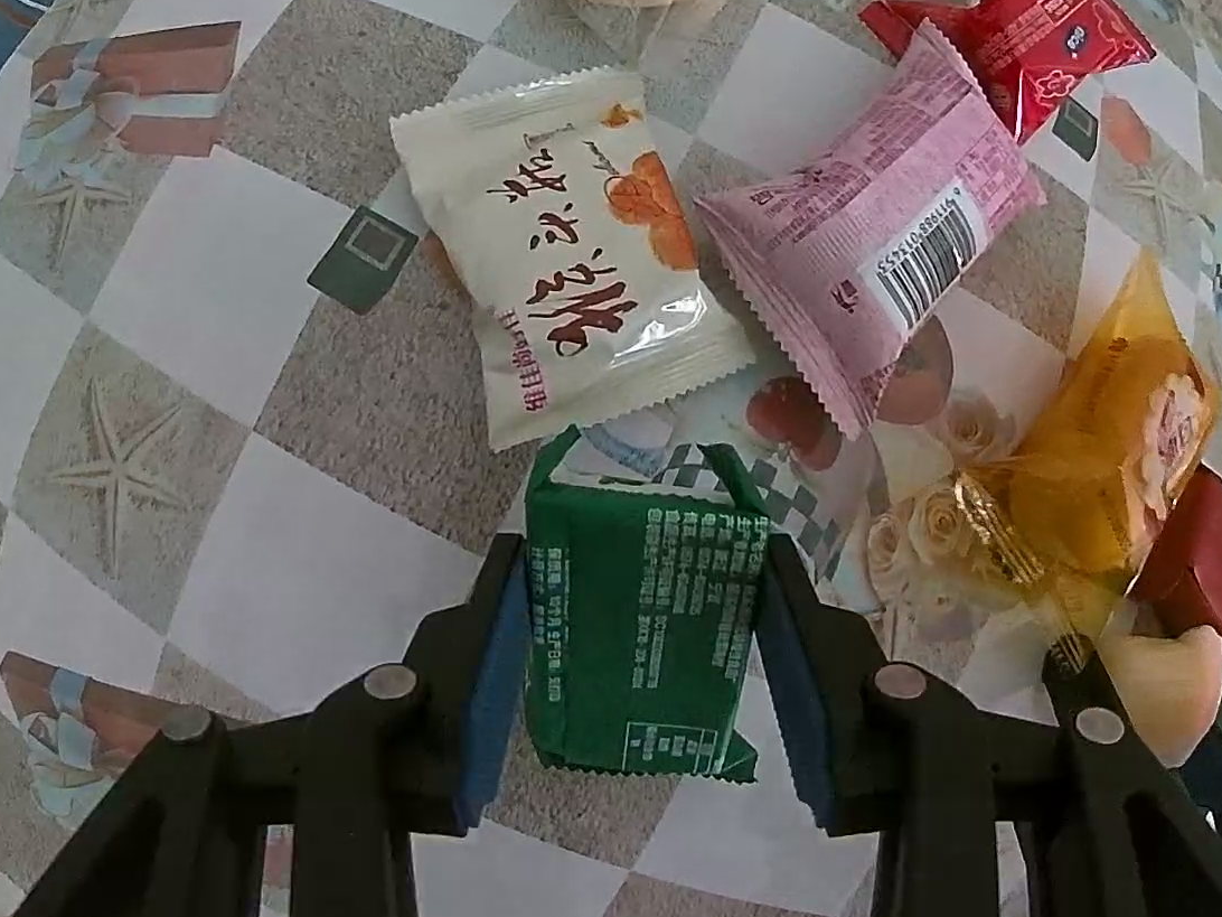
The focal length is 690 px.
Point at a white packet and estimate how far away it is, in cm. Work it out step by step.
Position in the image: (542, 186)
Edge pixels: (462, 281), (681, 211)
Apparent size = √((681 − 462)² + (281 − 211)²) = 230 px
Physical size ≈ 5.2 cm
Depth = focal length × physical size ÷ apparent size = 690 × 5.2 ÷ 230 = 15.6 cm
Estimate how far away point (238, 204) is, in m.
0.158
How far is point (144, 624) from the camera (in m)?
0.135
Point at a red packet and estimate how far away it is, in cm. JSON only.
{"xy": [1040, 29], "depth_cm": 15.8}
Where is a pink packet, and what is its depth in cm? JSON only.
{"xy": [847, 248], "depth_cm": 14.2}
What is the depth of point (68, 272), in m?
0.147
